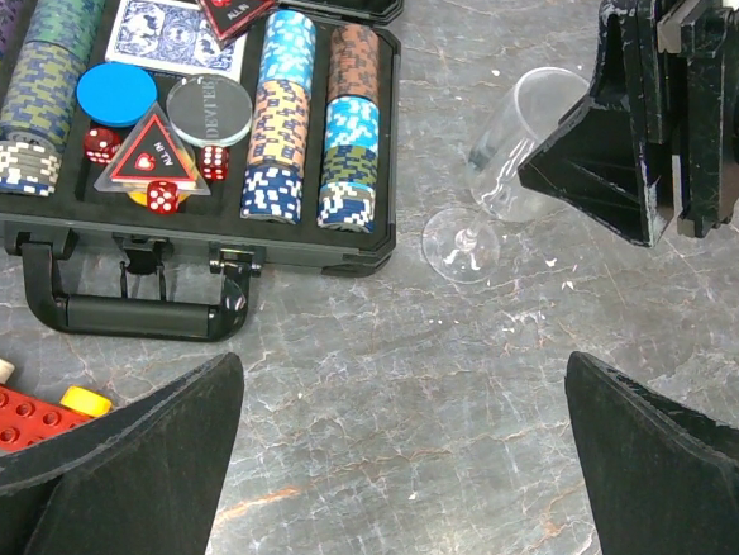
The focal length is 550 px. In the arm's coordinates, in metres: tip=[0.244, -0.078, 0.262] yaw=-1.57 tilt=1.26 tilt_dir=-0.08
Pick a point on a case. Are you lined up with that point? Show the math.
Case: at (84, 218)
Where the gripper would land if lowered vertically: (330, 457)
Gap right in the image: about -0.166 m
Gap up in the image: about 0.138 m
Image right, in the arm's axes = (cos(yaw), sin(yaw)) = (cos(-1.57), sin(-1.57)) = (0.001, -1.000)
Image up, in the arm's axes = (-sin(yaw), cos(yaw)) = (1.000, 0.001)
Move = gap right * image right + gap up * image up = -0.166 * (0.001, -1.000) + 0.138 * (1.000, 0.001) = (0.138, 0.166) m
Target = tip + move = (0.244, -0.078) + (0.138, 0.166) = (0.382, 0.088) m
Length of the move = sqrt(0.138^2 + 0.166^2) = 0.216 m
Lined up (within 0.02 m)? 0.216 >= 0.02, so no
